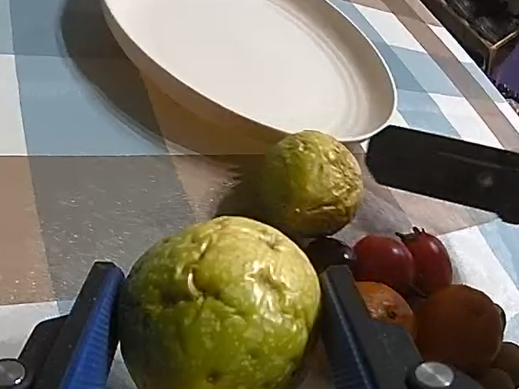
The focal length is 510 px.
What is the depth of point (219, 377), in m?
0.096
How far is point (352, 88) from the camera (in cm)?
38.3
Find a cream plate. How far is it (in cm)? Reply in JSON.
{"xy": [226, 31], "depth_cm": 36.1}
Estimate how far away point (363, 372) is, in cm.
7.9
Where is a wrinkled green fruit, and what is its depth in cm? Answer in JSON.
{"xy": [222, 303], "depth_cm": 10.0}
